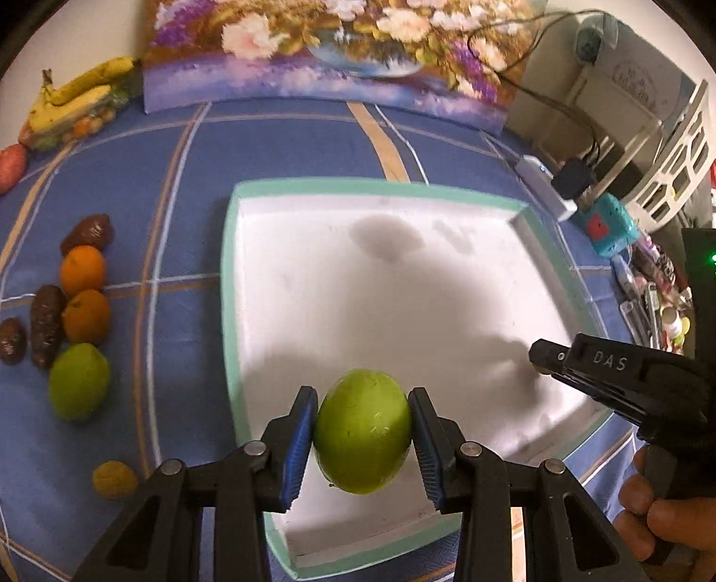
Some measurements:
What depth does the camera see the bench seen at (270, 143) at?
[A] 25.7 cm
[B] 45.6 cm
A
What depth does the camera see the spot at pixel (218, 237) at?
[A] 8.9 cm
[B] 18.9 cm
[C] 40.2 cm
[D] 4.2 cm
B
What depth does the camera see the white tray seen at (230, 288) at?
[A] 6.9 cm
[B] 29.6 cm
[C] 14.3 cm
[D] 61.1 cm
C
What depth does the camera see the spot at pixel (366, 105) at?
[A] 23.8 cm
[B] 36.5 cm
B
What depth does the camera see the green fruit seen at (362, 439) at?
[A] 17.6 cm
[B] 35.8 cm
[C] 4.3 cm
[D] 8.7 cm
D
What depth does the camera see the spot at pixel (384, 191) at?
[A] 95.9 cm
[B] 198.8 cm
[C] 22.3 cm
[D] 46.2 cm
C
